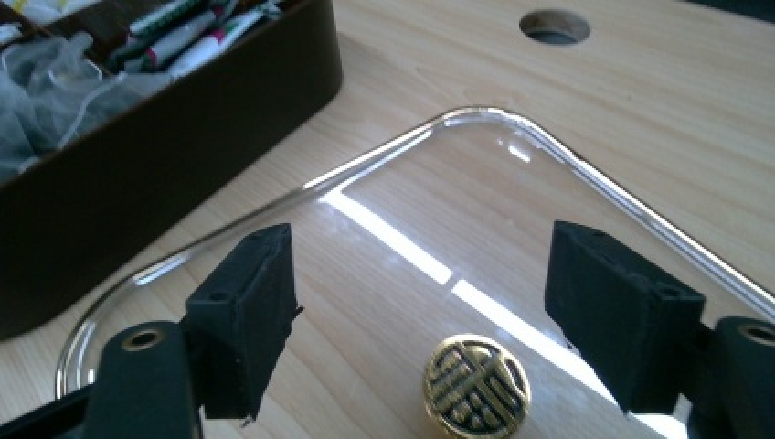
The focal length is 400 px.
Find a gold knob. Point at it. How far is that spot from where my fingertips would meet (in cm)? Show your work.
Where the fingertips would meet: pixel (418, 242), depth ≈ 11.2 cm
Gold knob: pixel (476, 383), depth ≈ 12.2 cm
Forward = object depth − fingertip depth = 12.2 − 11.2 = 1.0 cm
Right of the fingertips ≈ 1.9 cm
Down from the fingertips ≈ 4.4 cm
Total distance = √(forward² + right² + down²) = √(1.0² + 1.9² + 4.4²) = 4.9 cm
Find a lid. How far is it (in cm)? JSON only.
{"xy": [512, 183], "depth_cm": 20.6}
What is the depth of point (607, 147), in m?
0.218
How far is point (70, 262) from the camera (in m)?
0.166
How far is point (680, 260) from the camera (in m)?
0.177
